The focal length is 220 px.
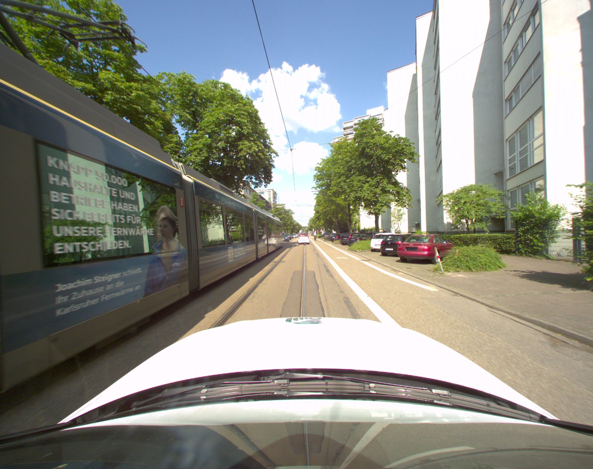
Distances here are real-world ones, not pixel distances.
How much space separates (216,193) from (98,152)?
384 centimetres

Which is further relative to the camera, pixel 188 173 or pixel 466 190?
pixel 466 190

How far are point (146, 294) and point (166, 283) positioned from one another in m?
0.58

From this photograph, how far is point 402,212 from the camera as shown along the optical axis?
29.8m

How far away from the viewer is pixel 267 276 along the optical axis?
27.3ft

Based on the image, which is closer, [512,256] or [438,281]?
[438,281]

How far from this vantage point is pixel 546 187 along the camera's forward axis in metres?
11.6

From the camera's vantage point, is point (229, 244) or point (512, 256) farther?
point (512, 256)

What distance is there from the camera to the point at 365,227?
46.9 meters

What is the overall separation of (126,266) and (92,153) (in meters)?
1.51

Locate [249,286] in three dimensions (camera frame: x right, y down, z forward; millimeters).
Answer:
(-1523, 1578, 6672)

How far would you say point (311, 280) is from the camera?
7.22 metres

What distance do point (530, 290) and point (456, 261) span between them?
3.22m

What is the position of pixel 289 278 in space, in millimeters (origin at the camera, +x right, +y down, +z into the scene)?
(-394, 1529, 7632)

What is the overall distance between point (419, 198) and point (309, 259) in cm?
2422

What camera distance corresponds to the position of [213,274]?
599cm

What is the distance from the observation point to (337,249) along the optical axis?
20.6 m

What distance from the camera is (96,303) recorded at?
2.68 metres

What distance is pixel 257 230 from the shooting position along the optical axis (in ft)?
39.5

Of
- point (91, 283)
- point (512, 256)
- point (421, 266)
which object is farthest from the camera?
point (512, 256)

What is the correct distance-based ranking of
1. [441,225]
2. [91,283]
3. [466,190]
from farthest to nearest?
[441,225], [466,190], [91,283]

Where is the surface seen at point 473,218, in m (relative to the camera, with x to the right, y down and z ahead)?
(12.56, -1.03, 16.11)

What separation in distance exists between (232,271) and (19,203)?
5.79 metres
